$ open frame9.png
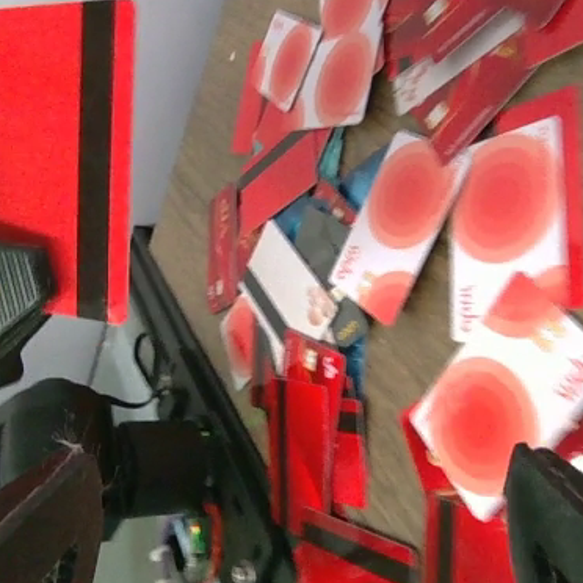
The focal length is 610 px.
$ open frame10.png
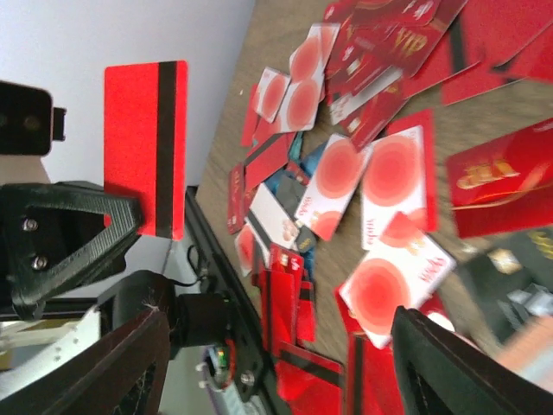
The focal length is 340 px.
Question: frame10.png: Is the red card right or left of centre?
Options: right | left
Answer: left

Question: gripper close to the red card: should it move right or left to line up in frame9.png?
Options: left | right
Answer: left

